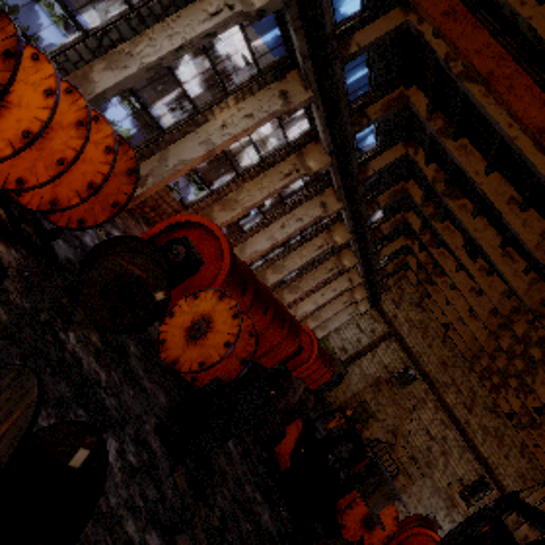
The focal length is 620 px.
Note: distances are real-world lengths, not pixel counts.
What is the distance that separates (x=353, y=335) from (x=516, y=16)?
3658 cm

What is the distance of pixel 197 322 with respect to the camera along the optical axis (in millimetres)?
13870

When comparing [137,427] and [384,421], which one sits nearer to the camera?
[137,427]

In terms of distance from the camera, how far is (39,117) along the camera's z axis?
8.47 m

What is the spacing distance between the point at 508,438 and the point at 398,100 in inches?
1197

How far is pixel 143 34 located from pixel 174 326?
21.1ft

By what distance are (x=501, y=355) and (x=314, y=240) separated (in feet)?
46.3

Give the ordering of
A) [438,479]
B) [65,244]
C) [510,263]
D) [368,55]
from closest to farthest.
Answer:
[65,244] < [368,55] < [510,263] < [438,479]

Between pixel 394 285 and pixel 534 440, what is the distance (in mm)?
14511

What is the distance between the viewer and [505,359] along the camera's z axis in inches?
1413

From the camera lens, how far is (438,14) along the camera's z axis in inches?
437

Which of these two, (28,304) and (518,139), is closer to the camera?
(28,304)

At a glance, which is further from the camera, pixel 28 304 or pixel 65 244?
pixel 65 244

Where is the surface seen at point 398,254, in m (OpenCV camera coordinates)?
(8.69, -1.34, 42.20)

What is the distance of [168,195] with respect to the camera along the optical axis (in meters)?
20.1

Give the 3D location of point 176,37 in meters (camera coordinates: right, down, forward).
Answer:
(-2.08, -5.13, 13.39)

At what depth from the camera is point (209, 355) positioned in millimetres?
13360

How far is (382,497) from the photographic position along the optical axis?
15.2 meters

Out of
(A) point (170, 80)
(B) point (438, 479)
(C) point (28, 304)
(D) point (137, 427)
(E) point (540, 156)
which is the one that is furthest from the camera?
(A) point (170, 80)

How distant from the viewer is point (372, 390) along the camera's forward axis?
46.1m

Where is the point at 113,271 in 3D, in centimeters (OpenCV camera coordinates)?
(-264, -6, 1091)

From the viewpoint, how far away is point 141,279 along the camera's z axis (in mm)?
11073

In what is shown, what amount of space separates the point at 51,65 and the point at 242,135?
9391mm
